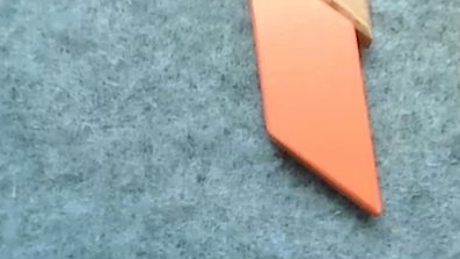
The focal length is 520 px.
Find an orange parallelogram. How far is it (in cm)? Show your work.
Pixel: (312, 85)
Edges: (261, 88), (362, 73)
Span in pixels = √((362 - 261)² + (88 - 73)²) = 102 px
Actual span ≈ 2.5 cm
Depth = focal length × actual span / span in pixels = 520 × 2.5 / 102 = 12.7 cm
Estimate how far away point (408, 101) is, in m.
0.137
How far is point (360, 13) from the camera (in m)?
0.130
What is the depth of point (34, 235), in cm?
13.5
